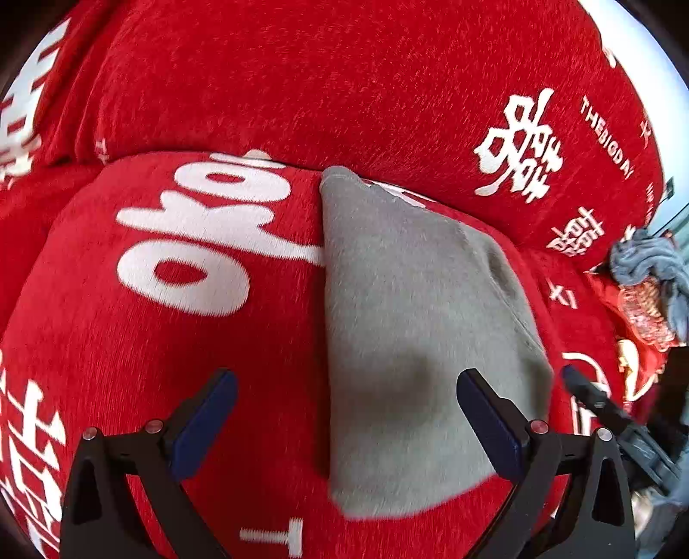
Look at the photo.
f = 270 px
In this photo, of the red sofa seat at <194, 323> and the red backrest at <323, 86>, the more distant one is the red backrest.
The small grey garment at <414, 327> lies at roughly 160 millimetres from the camera.
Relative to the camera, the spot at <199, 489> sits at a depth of 108 millimetres.
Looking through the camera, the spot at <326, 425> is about 160 millimetres away.
